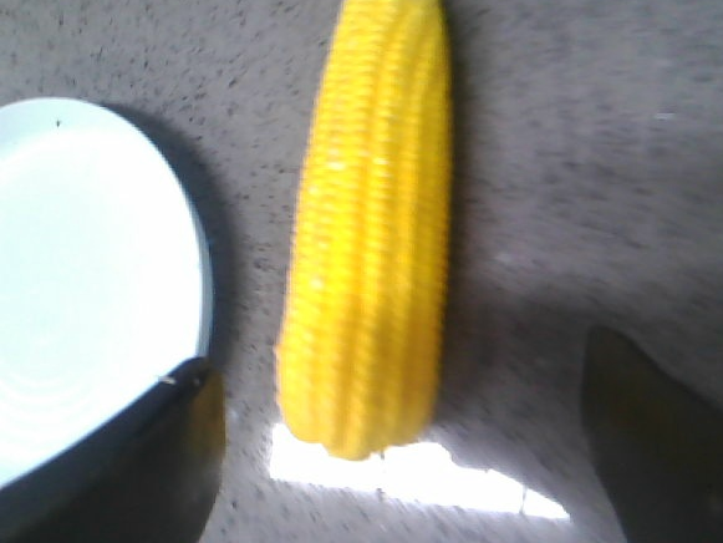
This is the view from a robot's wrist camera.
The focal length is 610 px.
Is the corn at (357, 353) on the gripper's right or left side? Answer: left
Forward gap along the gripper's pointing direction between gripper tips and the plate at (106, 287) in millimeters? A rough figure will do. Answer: 136 mm
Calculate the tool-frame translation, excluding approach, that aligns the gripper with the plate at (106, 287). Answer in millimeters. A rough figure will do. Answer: 125 mm left and 43 mm down
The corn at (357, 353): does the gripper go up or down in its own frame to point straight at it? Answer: down
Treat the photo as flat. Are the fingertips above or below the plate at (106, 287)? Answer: below
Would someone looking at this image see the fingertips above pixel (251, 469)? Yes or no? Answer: yes
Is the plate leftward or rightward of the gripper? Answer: left
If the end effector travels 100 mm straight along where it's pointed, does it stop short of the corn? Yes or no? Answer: no
